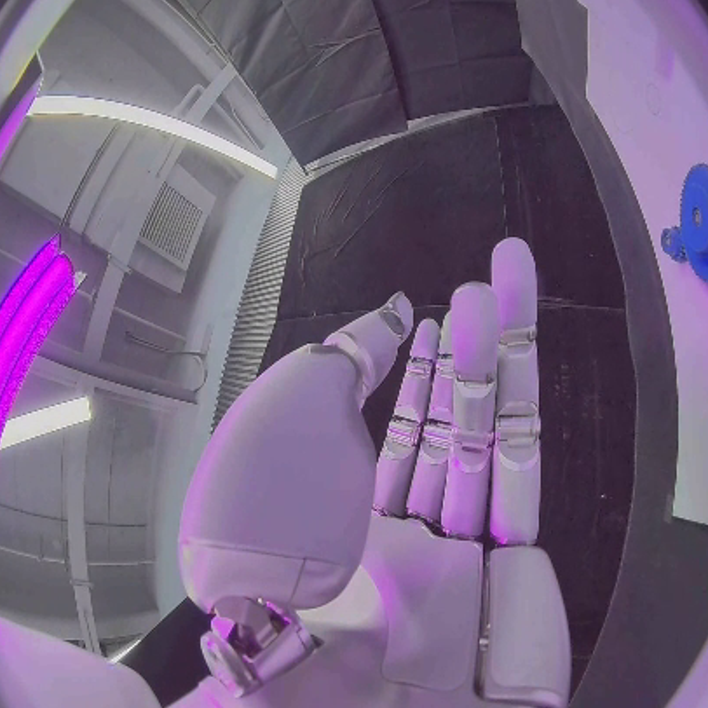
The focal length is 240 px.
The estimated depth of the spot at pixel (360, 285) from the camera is 0.867 m.
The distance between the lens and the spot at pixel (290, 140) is 1.072 m.
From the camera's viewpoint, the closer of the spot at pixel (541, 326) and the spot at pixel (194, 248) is the spot at pixel (541, 326).
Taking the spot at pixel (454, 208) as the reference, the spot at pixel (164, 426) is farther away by 0.627 m.
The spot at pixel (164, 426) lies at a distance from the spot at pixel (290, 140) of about 1.716 m.
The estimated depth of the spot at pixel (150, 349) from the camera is 1.336 m.
